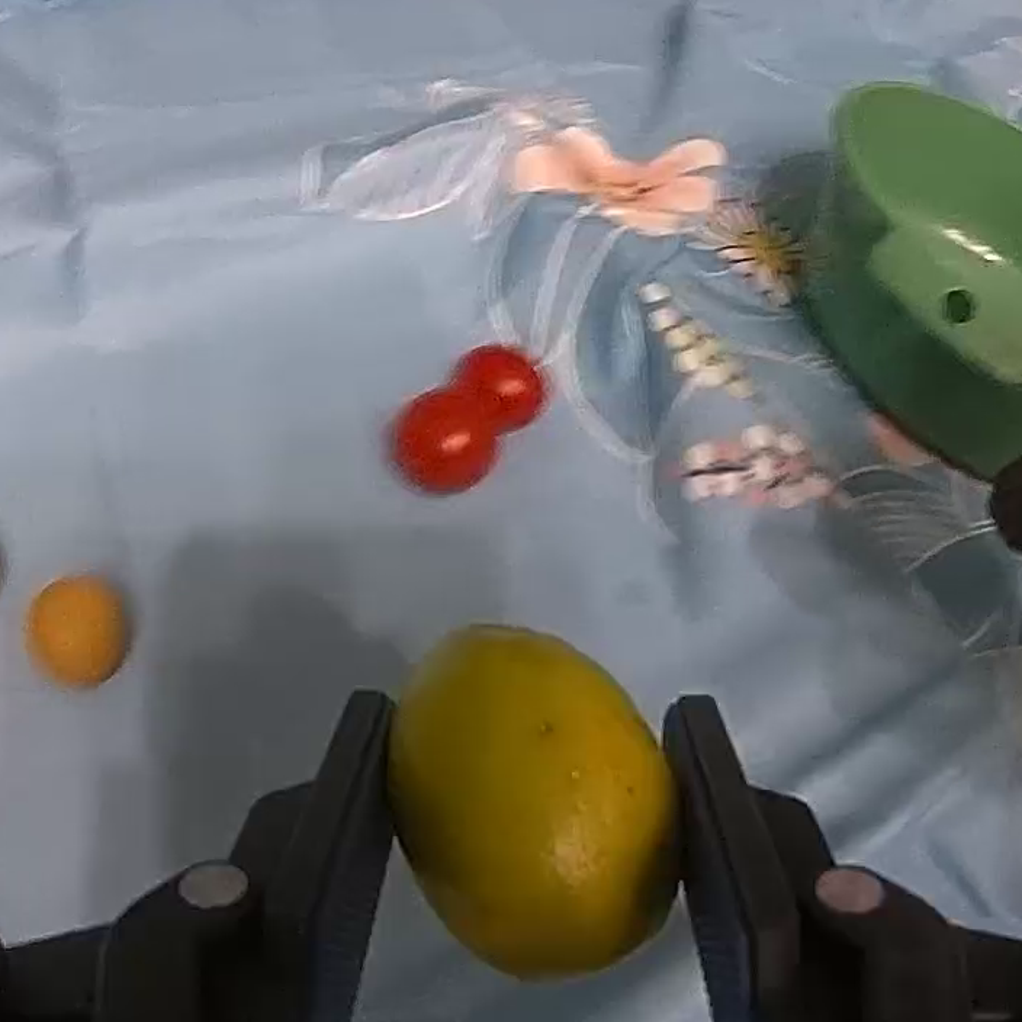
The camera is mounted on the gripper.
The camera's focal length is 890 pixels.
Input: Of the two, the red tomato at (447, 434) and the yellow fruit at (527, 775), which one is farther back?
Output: Given the red tomato at (447, 434) and the yellow fruit at (527, 775), the farther one from the lens is the red tomato.
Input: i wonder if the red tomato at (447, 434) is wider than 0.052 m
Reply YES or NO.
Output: NO
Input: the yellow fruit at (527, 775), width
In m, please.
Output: To fit around the yellow fruit at (527, 775), the fingers should spread 0.032 m.
